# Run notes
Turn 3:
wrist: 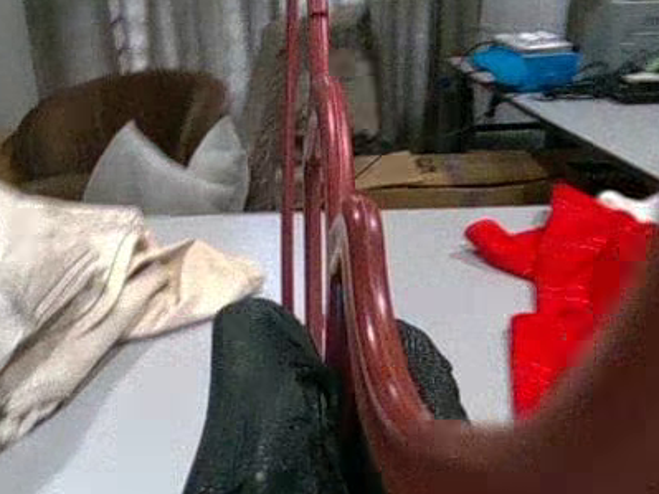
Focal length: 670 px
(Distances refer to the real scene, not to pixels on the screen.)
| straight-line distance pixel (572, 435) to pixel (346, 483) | 2.5 cm |
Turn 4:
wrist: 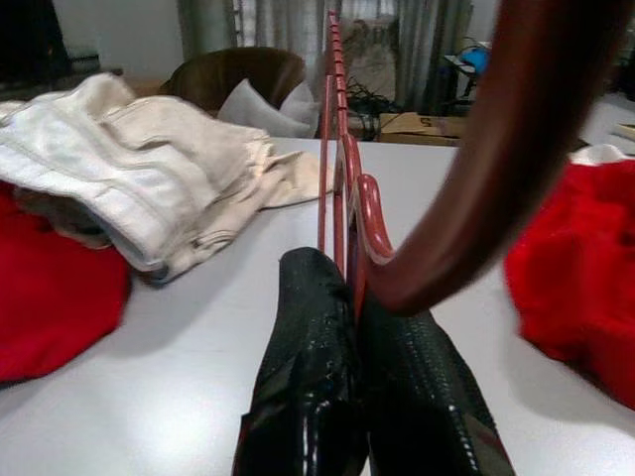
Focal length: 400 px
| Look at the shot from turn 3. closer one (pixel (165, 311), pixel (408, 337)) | pixel (408, 337) |
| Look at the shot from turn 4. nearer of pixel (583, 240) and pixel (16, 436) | pixel (16, 436) |
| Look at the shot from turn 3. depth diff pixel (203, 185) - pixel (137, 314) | 80.6 cm |
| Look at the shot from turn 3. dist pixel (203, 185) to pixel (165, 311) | 81.7 cm |
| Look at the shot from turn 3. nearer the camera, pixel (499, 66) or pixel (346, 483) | pixel (346, 483) |
